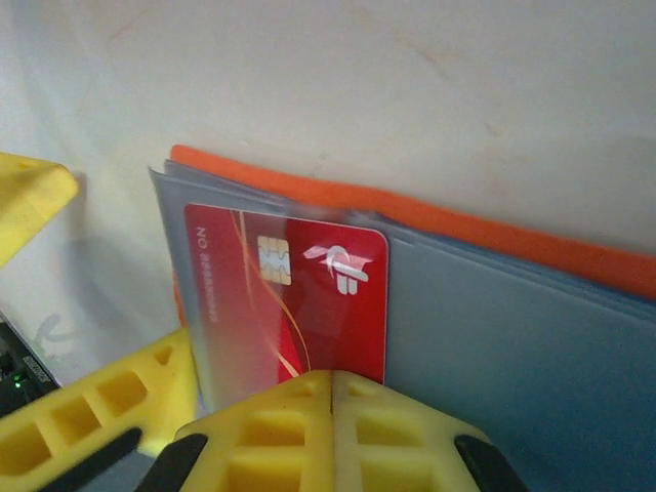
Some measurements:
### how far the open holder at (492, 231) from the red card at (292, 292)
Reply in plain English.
The vector from the open holder at (492, 231) to the red card at (292, 292) has a length of 4.8 cm.

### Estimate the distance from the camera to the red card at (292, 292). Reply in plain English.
The distance between the camera and the red card at (292, 292) comes out to 9.8 cm.

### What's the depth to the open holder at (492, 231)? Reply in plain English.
The z-distance from the camera to the open holder at (492, 231) is 7.0 cm.

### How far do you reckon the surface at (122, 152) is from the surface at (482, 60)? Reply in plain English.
The distance of the surface at (122, 152) from the surface at (482, 60) is about 13.0 cm.

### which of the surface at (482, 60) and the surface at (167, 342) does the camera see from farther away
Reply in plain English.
Of the surface at (482, 60) and the surface at (167, 342), the more remote from the camera is the surface at (167, 342).

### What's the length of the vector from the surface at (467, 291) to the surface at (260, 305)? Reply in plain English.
The distance from the surface at (467, 291) to the surface at (260, 305) is 5.4 cm.

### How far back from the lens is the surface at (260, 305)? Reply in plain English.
The surface at (260, 305) is at a depth of 10.5 cm.

